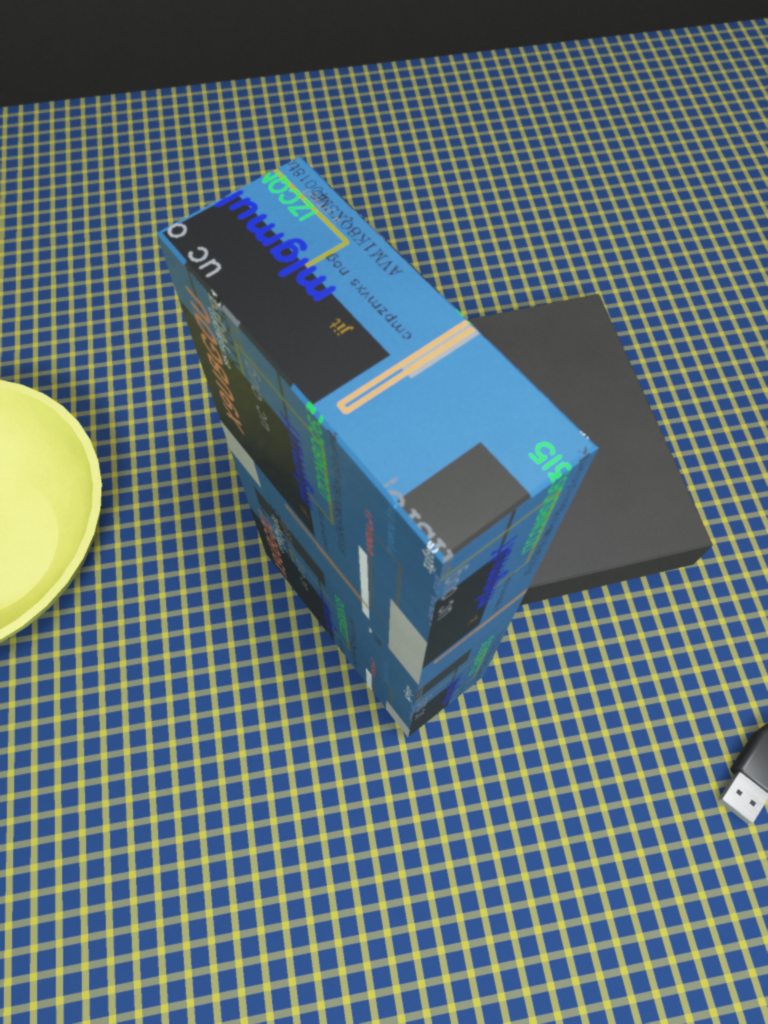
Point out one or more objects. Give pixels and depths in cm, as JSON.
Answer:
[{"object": "USB stick", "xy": [749, 778], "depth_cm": 27.6}]

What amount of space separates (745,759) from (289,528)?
17.9 cm

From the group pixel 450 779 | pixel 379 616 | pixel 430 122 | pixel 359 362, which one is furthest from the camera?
pixel 430 122

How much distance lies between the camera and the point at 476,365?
5.79 inches

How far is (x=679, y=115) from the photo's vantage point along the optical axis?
16.83 inches

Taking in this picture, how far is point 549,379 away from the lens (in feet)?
1.078

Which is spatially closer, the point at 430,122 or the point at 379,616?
the point at 379,616

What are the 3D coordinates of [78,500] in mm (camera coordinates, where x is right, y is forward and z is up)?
(-120, 312, 5)

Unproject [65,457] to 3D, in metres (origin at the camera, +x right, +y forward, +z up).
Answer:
(-0.126, 0.315, 0.022)

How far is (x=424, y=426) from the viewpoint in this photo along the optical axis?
141mm

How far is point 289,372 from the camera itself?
146 millimetres

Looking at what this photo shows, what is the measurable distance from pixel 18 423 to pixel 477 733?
217mm

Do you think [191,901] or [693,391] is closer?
[191,901]

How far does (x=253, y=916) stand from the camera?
0.864 feet

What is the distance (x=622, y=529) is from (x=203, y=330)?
7.29 inches

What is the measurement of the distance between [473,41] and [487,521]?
1.843 feet

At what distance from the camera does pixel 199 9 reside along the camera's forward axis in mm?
521

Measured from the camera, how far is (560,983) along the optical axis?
25.6 cm
